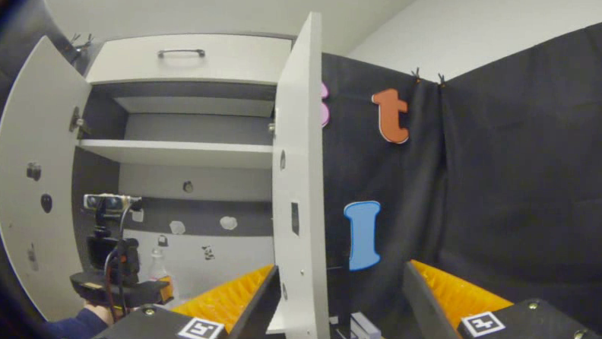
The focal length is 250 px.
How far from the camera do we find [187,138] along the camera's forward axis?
0.639 metres

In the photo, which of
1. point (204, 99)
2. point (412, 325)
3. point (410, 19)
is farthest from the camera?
point (410, 19)

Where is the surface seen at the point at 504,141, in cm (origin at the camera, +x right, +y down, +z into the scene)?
(68.1, -10.6, 60.3)

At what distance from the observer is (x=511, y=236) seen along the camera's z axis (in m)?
0.548

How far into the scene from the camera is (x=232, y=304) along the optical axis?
0.101 m

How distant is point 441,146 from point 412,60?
2.108ft

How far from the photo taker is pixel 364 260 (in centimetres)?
83.3

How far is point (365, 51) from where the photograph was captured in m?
1.549

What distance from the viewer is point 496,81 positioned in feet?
2.004

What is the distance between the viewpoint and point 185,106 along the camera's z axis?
558 mm

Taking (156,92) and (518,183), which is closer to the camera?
(156,92)

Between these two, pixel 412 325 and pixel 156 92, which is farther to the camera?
pixel 412 325

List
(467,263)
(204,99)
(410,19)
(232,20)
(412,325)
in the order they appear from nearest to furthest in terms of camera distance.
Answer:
1. (204,99)
2. (467,263)
3. (412,325)
4. (410,19)
5. (232,20)

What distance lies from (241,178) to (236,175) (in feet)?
0.058

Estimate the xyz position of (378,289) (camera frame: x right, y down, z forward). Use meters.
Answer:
(0.294, 0.555, 0.836)

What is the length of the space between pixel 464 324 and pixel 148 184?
2.486 ft

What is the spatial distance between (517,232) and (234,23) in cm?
203.1

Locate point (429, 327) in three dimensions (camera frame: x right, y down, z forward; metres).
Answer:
(0.055, 0.084, 0.078)

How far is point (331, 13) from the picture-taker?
1.298 metres

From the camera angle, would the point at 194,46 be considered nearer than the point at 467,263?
Yes

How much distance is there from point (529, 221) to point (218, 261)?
39.06 inches

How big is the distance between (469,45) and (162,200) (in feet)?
4.539

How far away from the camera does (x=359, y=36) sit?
5.055ft
